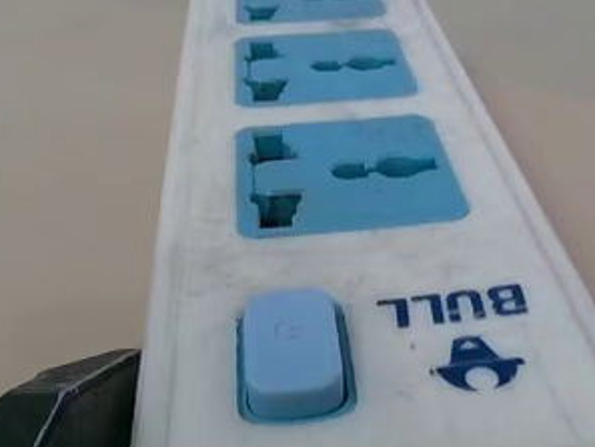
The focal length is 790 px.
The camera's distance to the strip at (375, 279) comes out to 3.9 inches.
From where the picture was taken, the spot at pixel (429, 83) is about 6.0 inches away.
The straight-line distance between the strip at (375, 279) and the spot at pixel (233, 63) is 3.0 inches.
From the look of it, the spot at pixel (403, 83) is 6.0 inches from the camera.
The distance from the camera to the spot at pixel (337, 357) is 3.3 inches.
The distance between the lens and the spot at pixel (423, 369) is 3.4 inches.
